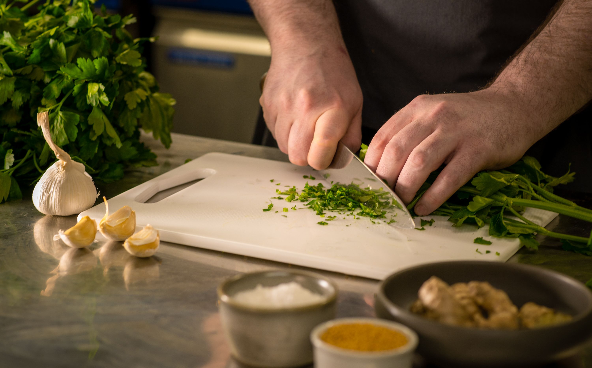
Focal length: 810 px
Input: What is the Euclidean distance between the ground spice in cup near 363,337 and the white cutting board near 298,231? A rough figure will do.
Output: Somewhere around 0.24 m.
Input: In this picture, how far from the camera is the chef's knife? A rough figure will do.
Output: Approximately 0.84 m.
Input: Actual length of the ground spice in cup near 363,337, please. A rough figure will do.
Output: I'd say 0.06 m.
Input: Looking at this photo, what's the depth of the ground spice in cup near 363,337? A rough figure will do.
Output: Maybe 0.53 m.
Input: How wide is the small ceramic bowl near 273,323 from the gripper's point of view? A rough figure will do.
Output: Best guess: 0.08 m.
